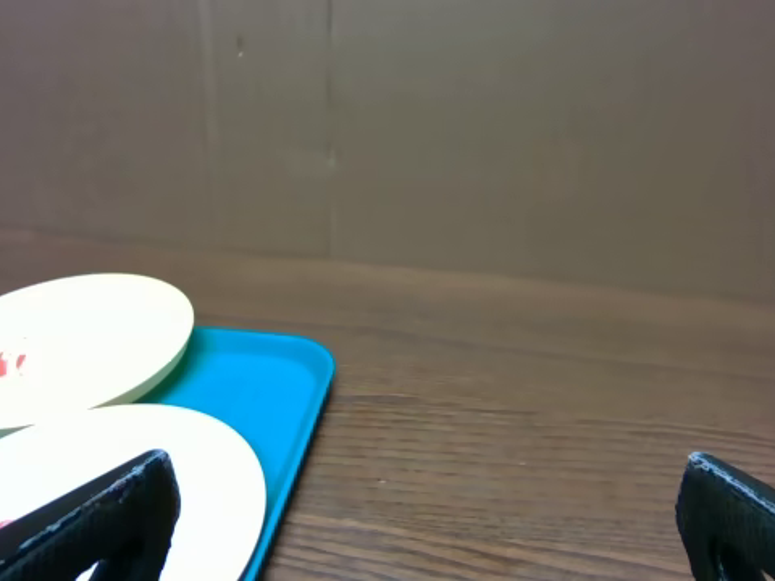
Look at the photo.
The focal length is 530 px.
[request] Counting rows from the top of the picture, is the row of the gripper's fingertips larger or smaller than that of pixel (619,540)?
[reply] The row number is smaller for the gripper's fingertips.
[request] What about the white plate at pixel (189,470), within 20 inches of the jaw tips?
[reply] yes
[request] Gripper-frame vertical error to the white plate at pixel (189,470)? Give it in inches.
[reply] The gripper should go 6.2 inches down.
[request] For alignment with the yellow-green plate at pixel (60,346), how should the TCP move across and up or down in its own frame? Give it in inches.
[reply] Go 11.6 inches left and 5.7 inches down.
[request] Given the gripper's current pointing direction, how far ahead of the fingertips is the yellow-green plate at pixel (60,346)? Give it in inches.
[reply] Around 11.3 inches to go.
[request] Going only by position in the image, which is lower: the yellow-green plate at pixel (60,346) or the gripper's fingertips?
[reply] The gripper's fingertips are lower in the image.
